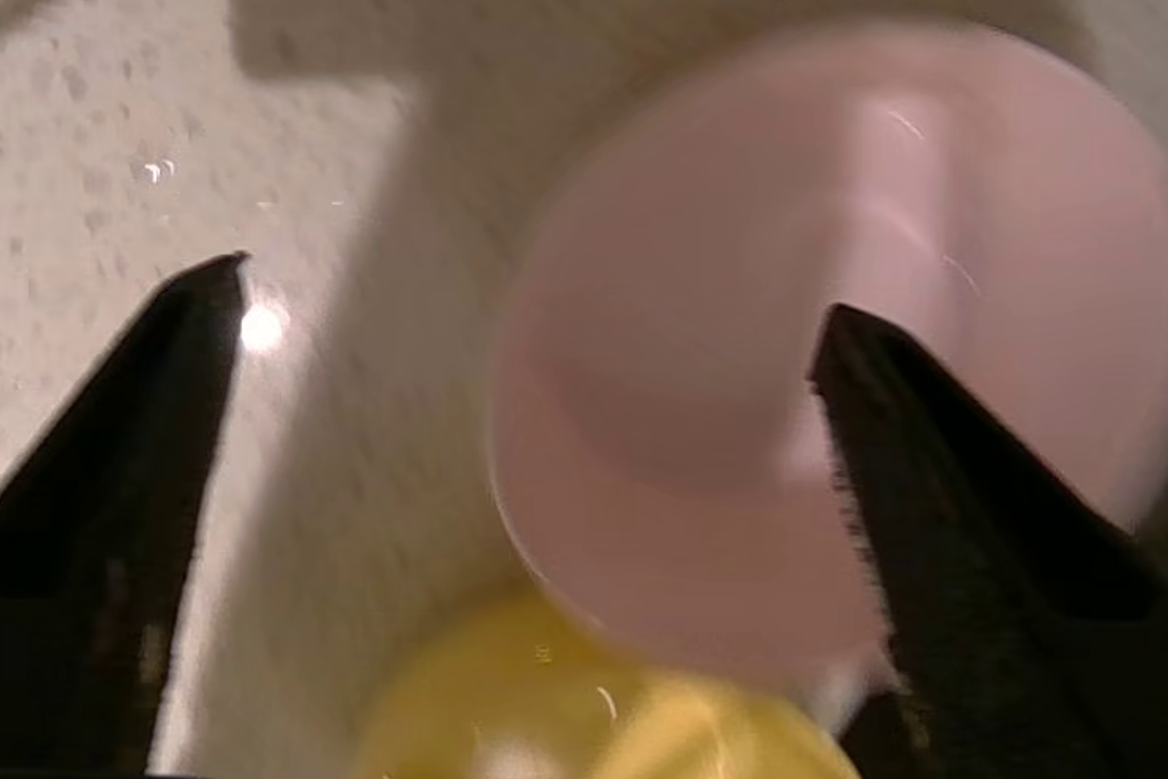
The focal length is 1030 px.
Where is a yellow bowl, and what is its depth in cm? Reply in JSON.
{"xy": [591, 768], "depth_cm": 25.8}
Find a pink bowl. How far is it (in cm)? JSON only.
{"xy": [843, 245], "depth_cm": 21.6}
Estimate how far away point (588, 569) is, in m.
0.222
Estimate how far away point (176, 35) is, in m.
0.189
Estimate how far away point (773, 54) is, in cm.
19.8
